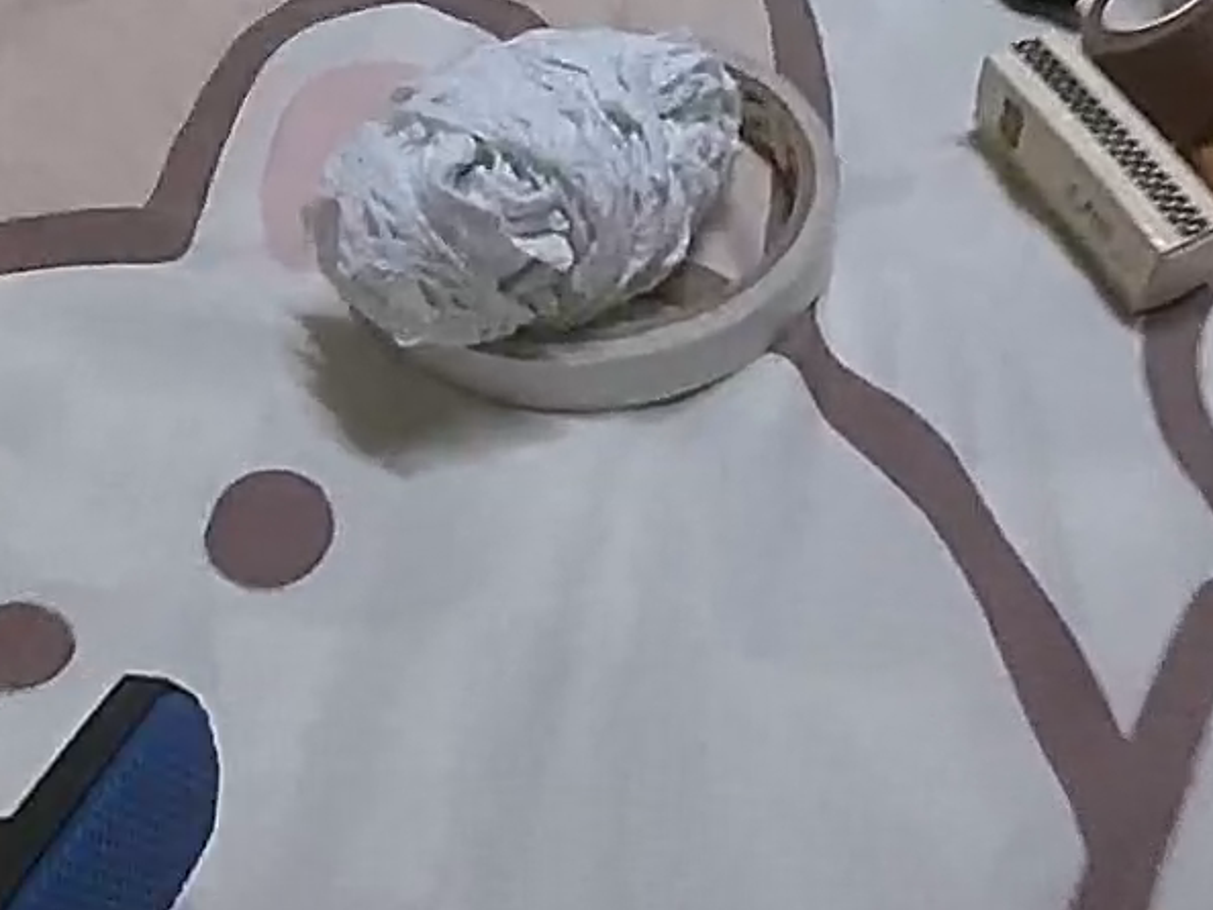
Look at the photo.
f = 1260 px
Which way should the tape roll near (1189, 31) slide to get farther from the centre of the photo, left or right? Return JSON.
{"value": "right"}
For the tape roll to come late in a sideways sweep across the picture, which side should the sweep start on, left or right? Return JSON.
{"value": "left"}
